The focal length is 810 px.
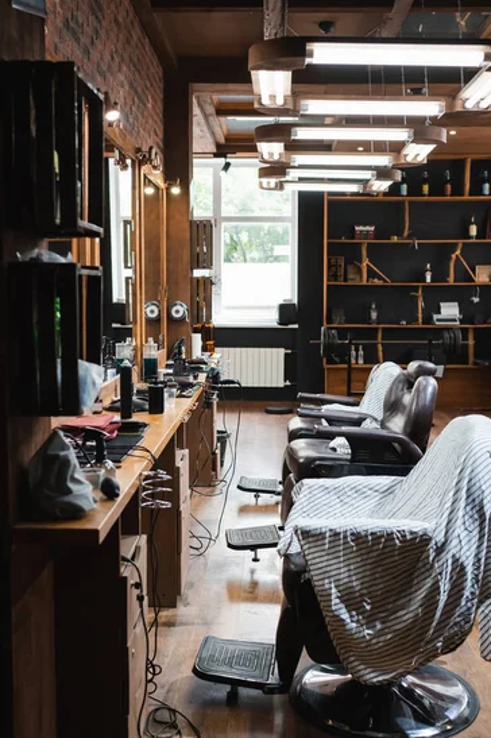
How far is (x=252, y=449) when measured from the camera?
729cm

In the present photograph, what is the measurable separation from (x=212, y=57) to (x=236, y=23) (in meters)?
0.84

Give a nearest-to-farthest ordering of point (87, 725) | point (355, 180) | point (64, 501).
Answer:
point (64, 501) → point (87, 725) → point (355, 180)

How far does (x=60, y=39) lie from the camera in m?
3.34

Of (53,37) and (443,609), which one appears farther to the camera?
(53,37)

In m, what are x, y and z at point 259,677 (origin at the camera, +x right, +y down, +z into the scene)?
(0.05, 1.08, 2.84)

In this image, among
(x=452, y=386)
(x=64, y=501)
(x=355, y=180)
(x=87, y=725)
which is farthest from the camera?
(x=452, y=386)

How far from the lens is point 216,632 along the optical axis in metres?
3.39

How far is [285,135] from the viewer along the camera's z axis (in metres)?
4.68

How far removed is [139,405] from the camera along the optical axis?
377 centimetres

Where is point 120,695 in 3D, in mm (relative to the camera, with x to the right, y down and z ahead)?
(-342, 895, 2229)

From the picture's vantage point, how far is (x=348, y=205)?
9968mm

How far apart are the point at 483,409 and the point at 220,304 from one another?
3.60m

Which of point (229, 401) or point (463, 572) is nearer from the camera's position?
point (463, 572)

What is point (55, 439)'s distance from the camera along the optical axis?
1.96 metres

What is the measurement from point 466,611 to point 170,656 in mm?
1310

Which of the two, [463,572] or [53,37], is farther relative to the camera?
[53,37]

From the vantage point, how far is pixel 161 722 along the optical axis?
2.67m

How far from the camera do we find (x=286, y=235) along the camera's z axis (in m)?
10.5

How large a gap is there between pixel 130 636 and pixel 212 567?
1973 mm

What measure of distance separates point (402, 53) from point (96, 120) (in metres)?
1.45

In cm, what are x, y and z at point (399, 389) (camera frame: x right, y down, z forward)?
(91, 12, 474)

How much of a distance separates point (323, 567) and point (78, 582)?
70 cm
